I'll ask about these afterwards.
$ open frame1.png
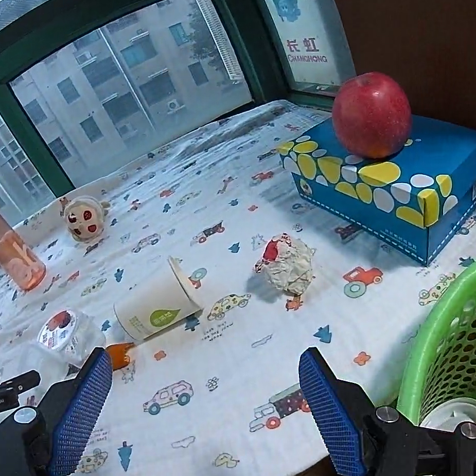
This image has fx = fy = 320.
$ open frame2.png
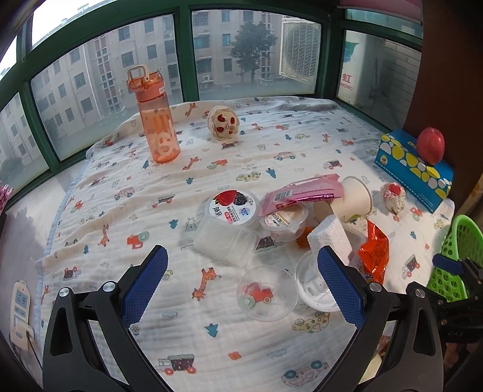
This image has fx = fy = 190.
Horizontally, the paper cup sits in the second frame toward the right.
